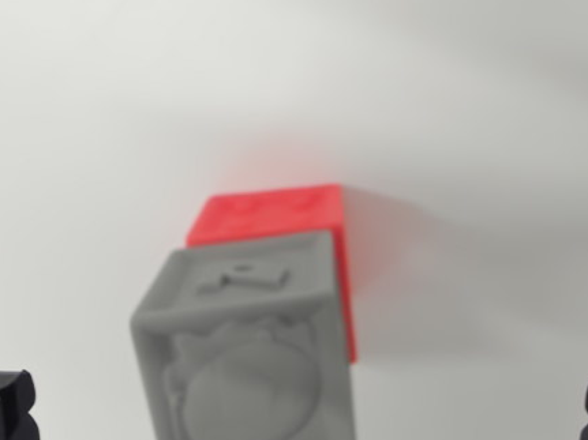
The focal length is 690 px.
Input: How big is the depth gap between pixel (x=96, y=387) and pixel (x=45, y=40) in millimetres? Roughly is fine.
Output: 43
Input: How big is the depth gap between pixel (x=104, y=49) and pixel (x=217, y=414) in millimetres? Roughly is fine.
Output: 77
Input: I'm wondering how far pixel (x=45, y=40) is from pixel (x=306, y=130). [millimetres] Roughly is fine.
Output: 104
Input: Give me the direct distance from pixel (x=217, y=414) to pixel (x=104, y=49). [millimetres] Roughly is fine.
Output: 150
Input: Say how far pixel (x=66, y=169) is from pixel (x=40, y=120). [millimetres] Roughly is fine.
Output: 21
